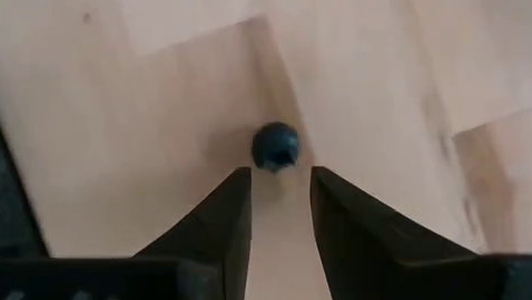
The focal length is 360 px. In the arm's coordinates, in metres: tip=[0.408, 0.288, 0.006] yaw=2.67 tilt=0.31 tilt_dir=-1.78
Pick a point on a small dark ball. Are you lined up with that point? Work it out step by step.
Small dark ball: pixel (277, 143)
Spot straight below the gripper: (285, 178)
Offset right in the image ≈ -0.003 m
Offset up in the image ≈ 0.012 m
Image right, in the arm's axes = (cos(yaw), sin(yaw)) = (cos(2.67), sin(2.67)) = (-0.891, 0.454)
Image up, in the arm's axes = (-sin(yaw), cos(yaw)) = (-0.454, -0.891)
Move = offset right × image right + offset up × image up = -0.003 × (-0.891, 0.454) + 0.012 × (-0.454, -0.891) = (-0.003, -0.012) m
Goal = tip + move = (0.408, 0.288) + (-0.003, -0.012) = (0.405, 0.276) m
Length of the move = √((-0.003)² + (-0.012)²) = 0.012 m
Lined up (within 0.02 m)? 0.012 < 0.02, so yes
